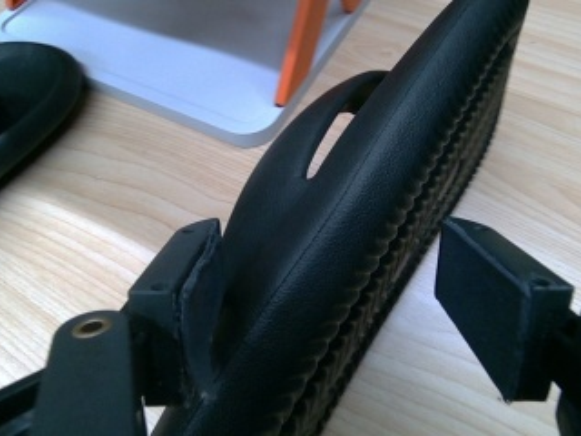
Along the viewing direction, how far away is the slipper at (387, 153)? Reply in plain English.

I'd say 9.6 cm.

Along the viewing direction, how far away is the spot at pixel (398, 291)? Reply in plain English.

I'd say 19.1 cm.

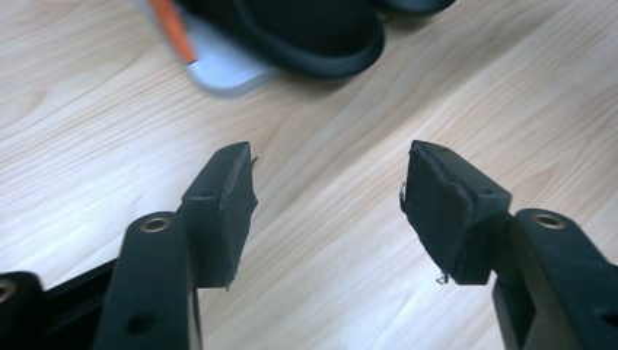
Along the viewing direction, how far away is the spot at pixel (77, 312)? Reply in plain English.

I'd say 6.5 cm.

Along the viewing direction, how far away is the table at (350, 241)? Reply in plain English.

I'd say 18.7 cm.

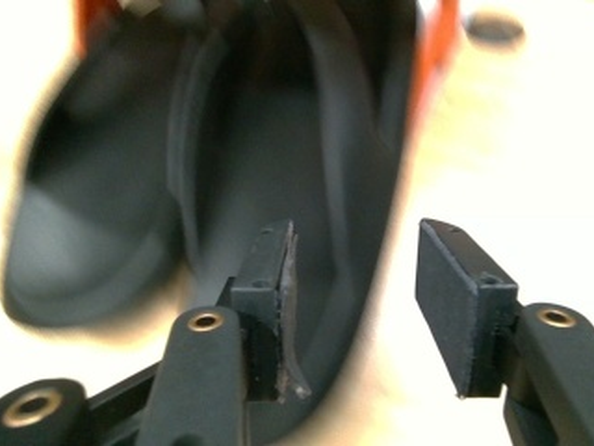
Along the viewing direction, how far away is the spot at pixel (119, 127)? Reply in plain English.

I'd say 24.0 cm.

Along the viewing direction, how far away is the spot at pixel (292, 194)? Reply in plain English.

I'd say 19.8 cm.

